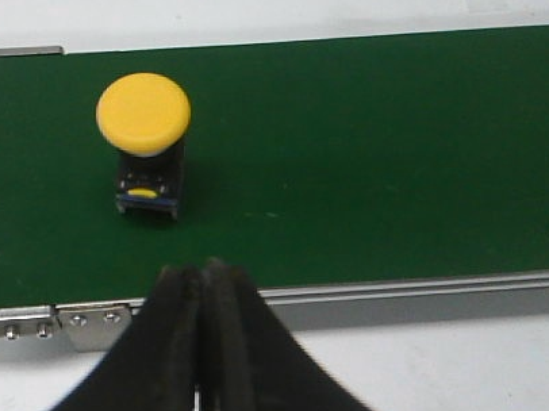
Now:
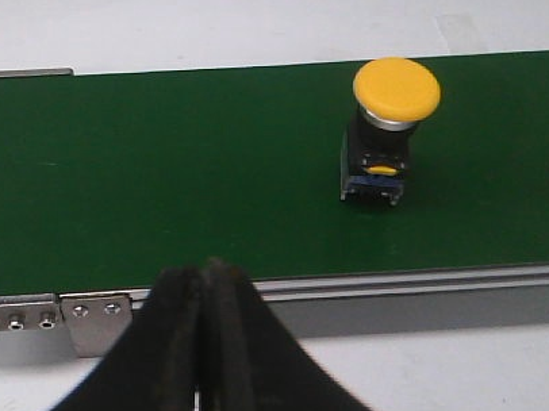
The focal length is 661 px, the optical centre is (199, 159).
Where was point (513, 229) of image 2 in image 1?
[531, 230]
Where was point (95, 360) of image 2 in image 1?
[94, 357]
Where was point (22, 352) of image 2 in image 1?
[19, 349]
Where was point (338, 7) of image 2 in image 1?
out of view
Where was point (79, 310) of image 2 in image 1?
[77, 319]
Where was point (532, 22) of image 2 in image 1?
out of view
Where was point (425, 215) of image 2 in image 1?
[439, 215]
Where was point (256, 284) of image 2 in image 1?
[261, 292]
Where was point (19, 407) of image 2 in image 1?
[19, 405]
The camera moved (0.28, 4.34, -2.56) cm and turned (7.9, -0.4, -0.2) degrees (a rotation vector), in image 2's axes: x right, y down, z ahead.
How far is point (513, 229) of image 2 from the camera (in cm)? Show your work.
Match in image 1: (531, 230)
Lens distortion: small
Without the rotation = (531, 230) rotated by (-7.9, 0.4, 0.2) degrees = (545, 326)
Parallax in y = 326 - 229 = 97 px
Pixels from centre = 326 - 159 = 167 px
Depth = (focal length · move down - pixels from centre · move ahead) / parallax = (661 · 4.34 - 167 · (-2.56)) / 97 = (2868.74 - (-427.52)) / 97 = 3296.26 / 97 = 34.0 cm
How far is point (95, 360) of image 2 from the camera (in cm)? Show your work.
Match in image 1: (94, 357)
Lens distortion: small
Without the rotation = (94, 357) rotated by (-7.9, 0.4, 0.2) degrees = (92, 461)
Parallax in y = 461 - 360 = 101 px
Pixels from centre = 461 - 159 = 302 px
Depth = (focal length · move down - pixels from centre · move ahead) / parallax = (661 · 4.34 - 302 · (-2.56)) / 101 = (2868.74 - (-773.12)) / 101 = 3641.86 / 101 = 36.1 cm
